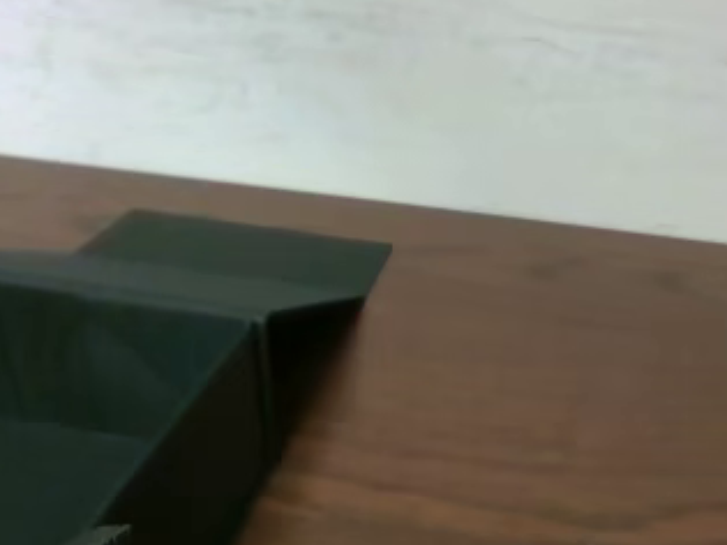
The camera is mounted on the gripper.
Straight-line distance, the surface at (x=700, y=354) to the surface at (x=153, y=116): 448 millimetres.
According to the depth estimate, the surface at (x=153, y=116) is 628 millimetres from the camera.
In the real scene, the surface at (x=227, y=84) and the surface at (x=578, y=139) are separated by 266 millimetres, point to point.
